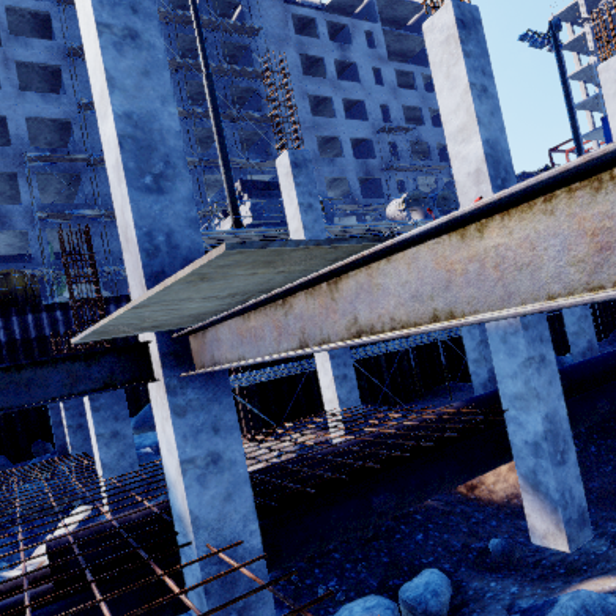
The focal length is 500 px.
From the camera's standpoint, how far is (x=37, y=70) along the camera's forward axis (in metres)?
38.2

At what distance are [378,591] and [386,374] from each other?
1031cm

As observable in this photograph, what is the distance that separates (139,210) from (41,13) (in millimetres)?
42737

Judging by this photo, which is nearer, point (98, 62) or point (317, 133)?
point (98, 62)

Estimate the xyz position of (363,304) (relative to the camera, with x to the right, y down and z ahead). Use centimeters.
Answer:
(26, -1, 239)

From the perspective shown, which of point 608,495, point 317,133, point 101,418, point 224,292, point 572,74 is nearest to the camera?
point 224,292

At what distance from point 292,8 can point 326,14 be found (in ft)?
13.3

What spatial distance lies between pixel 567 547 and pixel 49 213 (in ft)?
116

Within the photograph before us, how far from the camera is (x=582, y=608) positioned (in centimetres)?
555

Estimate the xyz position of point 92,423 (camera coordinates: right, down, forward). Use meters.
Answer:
(-3.73, 2.00, 8.70)

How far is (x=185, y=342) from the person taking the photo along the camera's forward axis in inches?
180

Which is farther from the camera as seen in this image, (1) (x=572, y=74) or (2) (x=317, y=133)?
(1) (x=572, y=74)

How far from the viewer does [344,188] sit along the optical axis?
179 feet

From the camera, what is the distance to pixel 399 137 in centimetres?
5382

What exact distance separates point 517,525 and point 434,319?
9.65m

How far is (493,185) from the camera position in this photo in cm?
722

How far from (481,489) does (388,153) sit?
46209mm

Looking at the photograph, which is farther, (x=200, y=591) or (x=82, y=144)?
(x=82, y=144)

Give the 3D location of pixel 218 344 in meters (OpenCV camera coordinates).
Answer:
(-0.72, 0.30, 4.03)

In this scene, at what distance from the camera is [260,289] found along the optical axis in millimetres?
2624

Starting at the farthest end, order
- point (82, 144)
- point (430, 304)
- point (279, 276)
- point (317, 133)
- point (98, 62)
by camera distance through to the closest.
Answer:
point (317, 133) > point (82, 144) > point (98, 62) > point (279, 276) > point (430, 304)

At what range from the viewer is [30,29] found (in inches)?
1564

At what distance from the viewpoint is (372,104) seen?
52.6 metres
